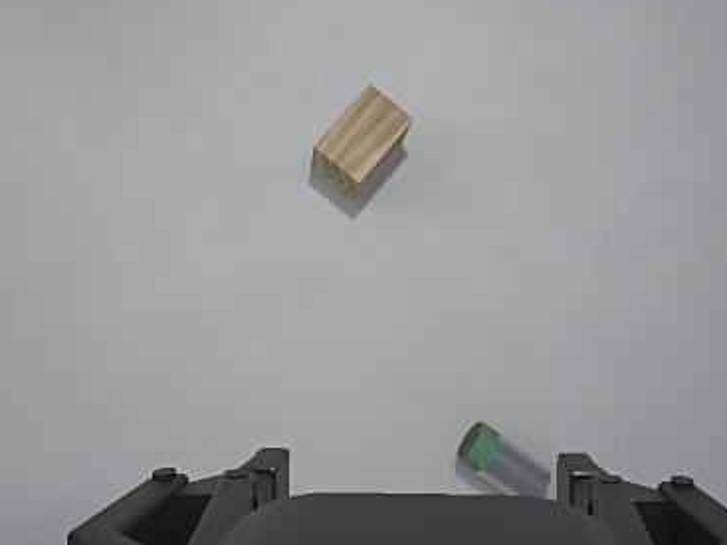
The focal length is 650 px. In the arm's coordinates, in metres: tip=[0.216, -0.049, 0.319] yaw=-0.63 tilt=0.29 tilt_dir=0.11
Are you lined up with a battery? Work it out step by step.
Battery: pixel (502, 462)
Going straight down, the gripper lands at: (329, 414)
Error right in the image ≈ 0.118 m
Error up in the image ≈ -0.031 m
Image right, in the arm's axes = (cos(yaw), sin(yaw)) = (cos(-0.63), sin(-0.63)) = (0.808, -0.589)
Image up, in the arm's axes = (-sin(yaw), cos(yaw)) = (0.589, 0.808)
Move = error right · image right + error up · image up = 0.118 · (0.808, -0.589) + (-0.031) · (0.589, 0.808) = (0.077, -0.095) m
New position = tip + move = (0.216, -0.049) + (0.077, -0.095) = (0.293, -0.144) m
Length of the move = √(0.077² + (-0.095)²) = 0.122 m
Lined up (within 0.02 m)? 0.122 ≥ 0.02, so no
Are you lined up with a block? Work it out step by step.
Block: pixel (361, 141)
Going straight down, the gripper lands at: (329, 414)
Error right in the image ≈ 0.011 m
Error up in the image ≈ 0.189 m
Image right, in the arm's axes = (cos(yaw), sin(yaw)) = (cos(-0.63), sin(-0.63)) = (0.808, -0.589)
Image up, in the arm's axes = (-sin(yaw), cos(yaw)) = (0.589, 0.808)
Move = error right · image right + error up · image up = 0.011 · (0.808, -0.589) + 0.189 · (0.589, 0.808) = (0.120, 0.146) m
New position = tip + move = (0.216, -0.049) + (0.120, 0.146) = (0.336, 0.097) m
Length of the move = √(0.120² + 0.146²) = 0.189 m
Lined up (within 0.02 m)? 0.189 ≥ 0.02, so no
